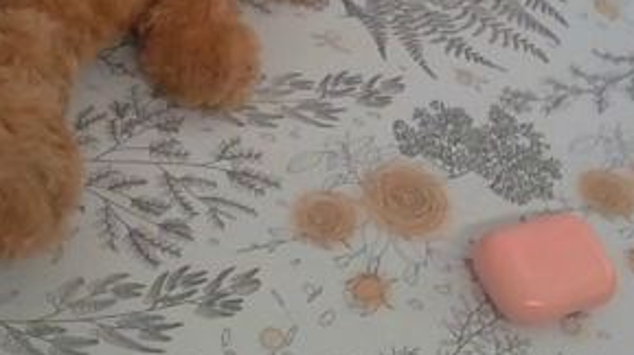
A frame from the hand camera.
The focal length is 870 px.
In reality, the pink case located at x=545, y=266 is 59 millimetres wide.
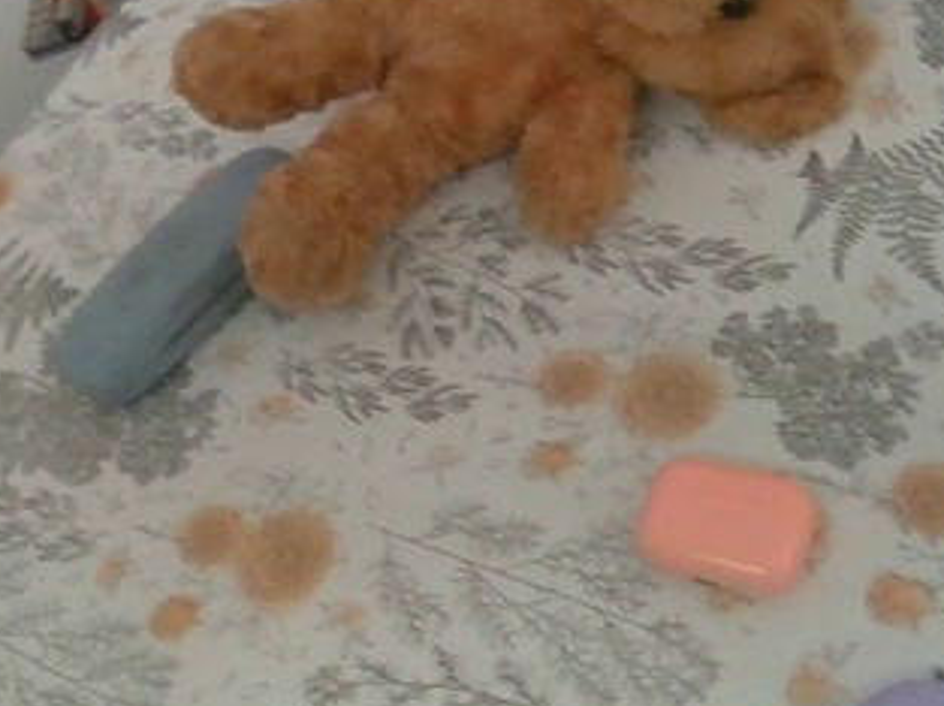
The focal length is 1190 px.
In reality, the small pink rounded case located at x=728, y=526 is 58 millimetres wide.
